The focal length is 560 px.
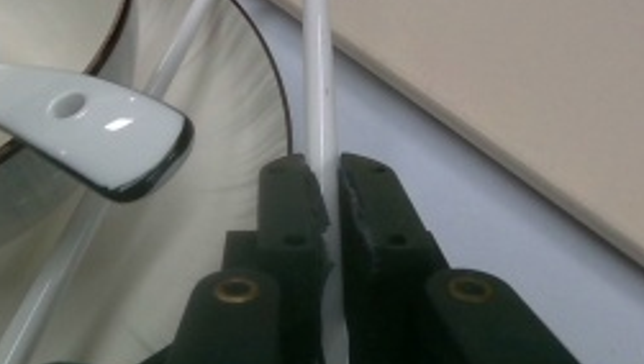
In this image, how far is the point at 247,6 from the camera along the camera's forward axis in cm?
21.2

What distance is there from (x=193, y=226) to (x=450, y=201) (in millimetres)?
86

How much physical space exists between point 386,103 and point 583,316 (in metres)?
0.094

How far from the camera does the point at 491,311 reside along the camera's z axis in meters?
0.066

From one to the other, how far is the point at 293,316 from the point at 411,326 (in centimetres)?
1.6

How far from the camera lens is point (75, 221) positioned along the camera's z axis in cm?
15.2

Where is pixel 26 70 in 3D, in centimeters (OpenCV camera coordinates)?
(-5.5, -2.1, 9.8)

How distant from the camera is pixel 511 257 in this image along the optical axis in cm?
18.6

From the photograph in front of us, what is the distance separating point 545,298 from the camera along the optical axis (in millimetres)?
181

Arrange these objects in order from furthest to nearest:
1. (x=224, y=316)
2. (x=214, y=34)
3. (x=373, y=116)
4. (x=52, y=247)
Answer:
1. (x=373, y=116)
2. (x=214, y=34)
3. (x=52, y=247)
4. (x=224, y=316)

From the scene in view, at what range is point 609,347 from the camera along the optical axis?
17.8cm

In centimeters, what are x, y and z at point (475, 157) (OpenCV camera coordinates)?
(5.3, -0.9, 20.1)

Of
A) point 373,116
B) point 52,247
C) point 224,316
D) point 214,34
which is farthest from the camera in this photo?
point 373,116

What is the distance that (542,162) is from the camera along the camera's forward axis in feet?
0.668

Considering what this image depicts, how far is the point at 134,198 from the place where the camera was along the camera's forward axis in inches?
3.02

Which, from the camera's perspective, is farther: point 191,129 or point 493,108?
point 493,108

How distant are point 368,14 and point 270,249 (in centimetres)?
16.5

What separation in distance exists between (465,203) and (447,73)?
0.176 feet

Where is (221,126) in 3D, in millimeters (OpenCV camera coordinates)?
(-31, -17, 171)

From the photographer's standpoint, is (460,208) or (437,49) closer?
(460,208)

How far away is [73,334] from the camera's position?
0.141 metres

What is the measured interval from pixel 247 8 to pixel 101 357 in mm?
137

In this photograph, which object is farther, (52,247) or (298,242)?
(52,247)
